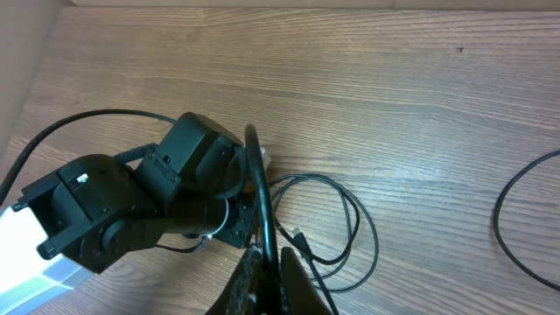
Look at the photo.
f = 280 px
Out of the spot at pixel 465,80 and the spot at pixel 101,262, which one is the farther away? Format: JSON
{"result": "spot at pixel 465,80"}
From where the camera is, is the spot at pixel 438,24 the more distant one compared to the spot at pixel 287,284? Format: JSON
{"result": true}
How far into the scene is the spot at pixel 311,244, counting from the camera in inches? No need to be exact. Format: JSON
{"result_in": 17}
